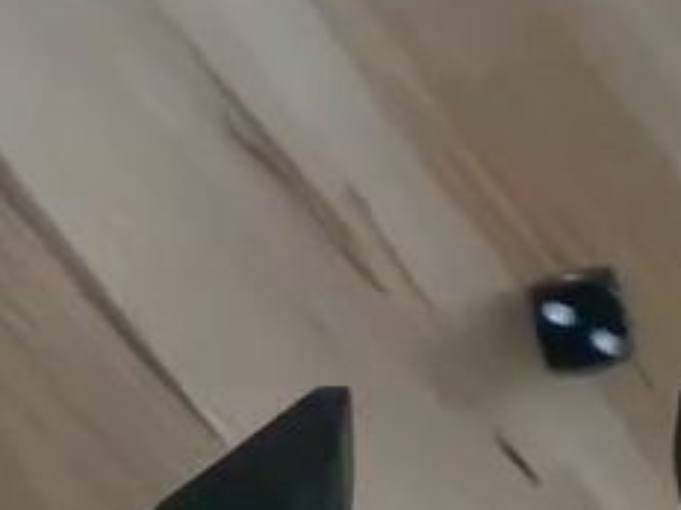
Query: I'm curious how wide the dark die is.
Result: 14 millimetres
